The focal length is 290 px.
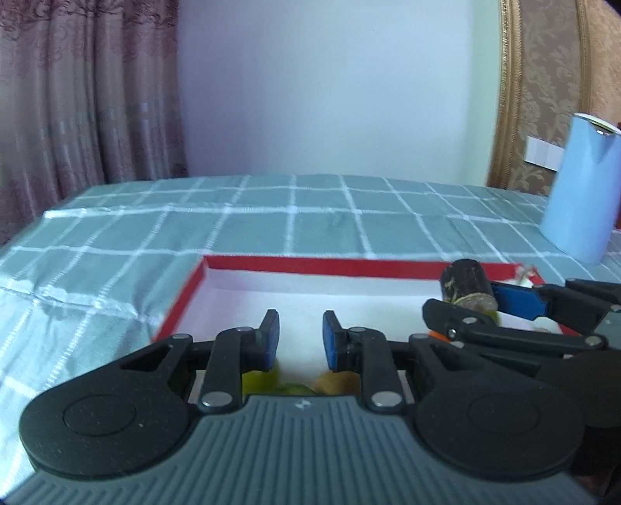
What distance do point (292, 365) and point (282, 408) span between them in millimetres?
138

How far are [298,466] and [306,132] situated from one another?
1.09 meters

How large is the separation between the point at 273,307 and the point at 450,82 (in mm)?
987

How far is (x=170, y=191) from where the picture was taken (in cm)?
48.1

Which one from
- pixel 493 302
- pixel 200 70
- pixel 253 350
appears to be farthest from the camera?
pixel 200 70

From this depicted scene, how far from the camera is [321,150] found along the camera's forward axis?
104.8cm

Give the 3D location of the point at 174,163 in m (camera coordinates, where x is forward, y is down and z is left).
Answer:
(1.178, -0.371, 0.578)

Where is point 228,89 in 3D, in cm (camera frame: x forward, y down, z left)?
(100.2, -62.1, 29.2)

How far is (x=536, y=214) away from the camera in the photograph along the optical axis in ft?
1.49

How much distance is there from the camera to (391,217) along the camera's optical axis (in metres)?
0.40

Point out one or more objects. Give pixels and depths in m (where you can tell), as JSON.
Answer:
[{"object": "brownish fruit", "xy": [336, 383], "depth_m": 0.148}, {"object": "light blue kettle", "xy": [582, 190]}, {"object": "tray", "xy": [311, 266], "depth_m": 0.246}, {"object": "teal checked tablecloth", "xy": [311, 222], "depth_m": 0.380}, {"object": "yellow-green fruit", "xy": [256, 383], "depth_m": 0.151}]

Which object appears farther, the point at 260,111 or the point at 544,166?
the point at 260,111

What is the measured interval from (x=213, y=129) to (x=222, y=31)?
42.7 centimetres

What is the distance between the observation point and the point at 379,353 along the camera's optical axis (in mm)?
84

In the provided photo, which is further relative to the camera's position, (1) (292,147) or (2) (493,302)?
(1) (292,147)

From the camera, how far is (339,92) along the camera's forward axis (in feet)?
3.03

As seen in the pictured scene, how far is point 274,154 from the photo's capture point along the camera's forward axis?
43.25 inches

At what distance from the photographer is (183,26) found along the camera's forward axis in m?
0.88
